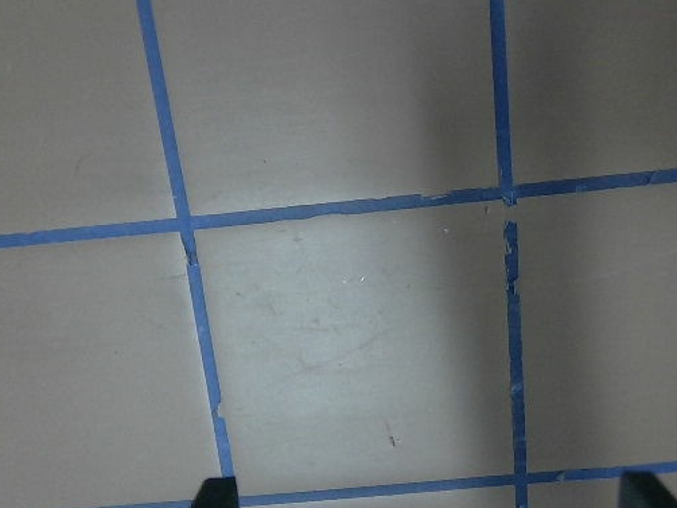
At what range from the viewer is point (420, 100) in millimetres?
439

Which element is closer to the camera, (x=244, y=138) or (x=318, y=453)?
(x=244, y=138)

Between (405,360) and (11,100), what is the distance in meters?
0.34

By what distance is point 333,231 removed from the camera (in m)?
0.47

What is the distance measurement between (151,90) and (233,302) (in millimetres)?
164

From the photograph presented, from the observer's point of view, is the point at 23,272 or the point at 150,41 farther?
the point at 23,272

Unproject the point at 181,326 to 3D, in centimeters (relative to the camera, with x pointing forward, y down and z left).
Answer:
(49.2, 5.7, 12.2)

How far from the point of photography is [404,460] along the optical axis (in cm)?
50.7

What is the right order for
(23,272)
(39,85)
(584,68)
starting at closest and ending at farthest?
(584,68)
(39,85)
(23,272)

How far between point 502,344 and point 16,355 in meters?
0.38

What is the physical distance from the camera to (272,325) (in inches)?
19.16

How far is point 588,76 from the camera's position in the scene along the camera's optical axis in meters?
0.43

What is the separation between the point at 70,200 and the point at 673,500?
17.69 inches

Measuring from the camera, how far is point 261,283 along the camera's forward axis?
1.572ft

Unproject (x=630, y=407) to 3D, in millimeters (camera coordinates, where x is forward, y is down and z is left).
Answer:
(483, 122, -232)

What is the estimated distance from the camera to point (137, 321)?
0.49 metres

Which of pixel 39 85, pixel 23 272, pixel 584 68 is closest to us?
pixel 584 68

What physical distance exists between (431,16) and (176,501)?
433 millimetres

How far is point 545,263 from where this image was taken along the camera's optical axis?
460 mm

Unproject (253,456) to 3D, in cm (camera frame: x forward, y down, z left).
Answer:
(51.5, 16.6, 6.9)

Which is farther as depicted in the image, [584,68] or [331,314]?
[331,314]

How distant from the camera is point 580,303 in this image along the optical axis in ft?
1.53

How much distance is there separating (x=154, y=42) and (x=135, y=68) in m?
0.02
